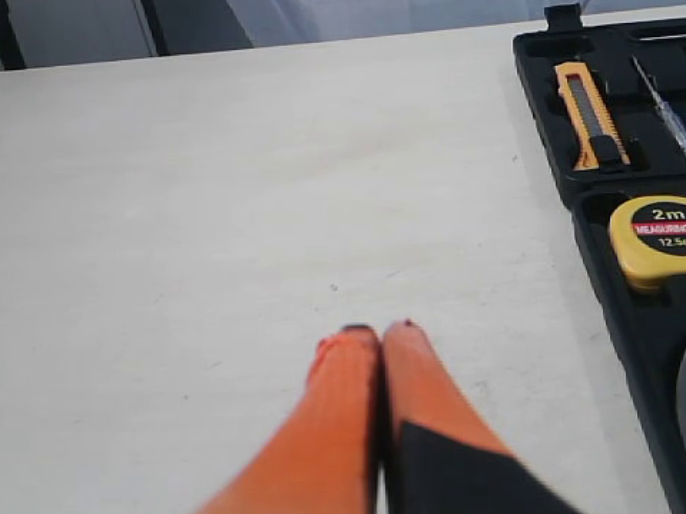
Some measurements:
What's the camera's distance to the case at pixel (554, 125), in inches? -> 19.1 inches
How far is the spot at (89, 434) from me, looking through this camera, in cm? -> 34.7 centimeters
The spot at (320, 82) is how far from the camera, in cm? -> 63.4 centimeters
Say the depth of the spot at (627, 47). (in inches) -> 22.4 inches
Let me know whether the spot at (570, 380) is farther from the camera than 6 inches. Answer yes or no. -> yes
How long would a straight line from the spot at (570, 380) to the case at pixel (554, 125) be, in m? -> 0.211 meters
